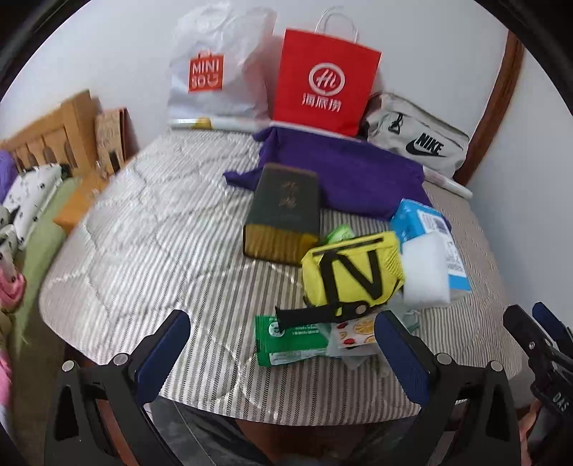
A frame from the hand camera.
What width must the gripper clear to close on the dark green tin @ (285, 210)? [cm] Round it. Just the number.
8

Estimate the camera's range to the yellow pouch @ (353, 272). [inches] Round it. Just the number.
9

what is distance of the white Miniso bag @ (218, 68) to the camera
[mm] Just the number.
341

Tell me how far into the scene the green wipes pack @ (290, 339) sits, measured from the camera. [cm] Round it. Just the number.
21

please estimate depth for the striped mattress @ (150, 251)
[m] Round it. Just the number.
0.25

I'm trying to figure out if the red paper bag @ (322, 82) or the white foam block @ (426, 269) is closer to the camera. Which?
white foam block

